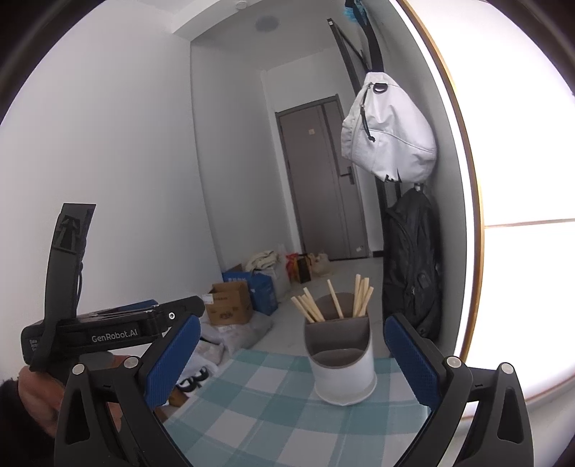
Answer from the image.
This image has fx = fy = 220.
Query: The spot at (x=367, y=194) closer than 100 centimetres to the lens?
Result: no
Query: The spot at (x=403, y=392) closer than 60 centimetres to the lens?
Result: yes
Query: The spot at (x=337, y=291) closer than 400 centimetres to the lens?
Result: yes
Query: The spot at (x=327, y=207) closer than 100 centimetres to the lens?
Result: no
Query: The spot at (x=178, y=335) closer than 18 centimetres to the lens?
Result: yes
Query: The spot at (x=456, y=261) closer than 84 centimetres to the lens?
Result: yes
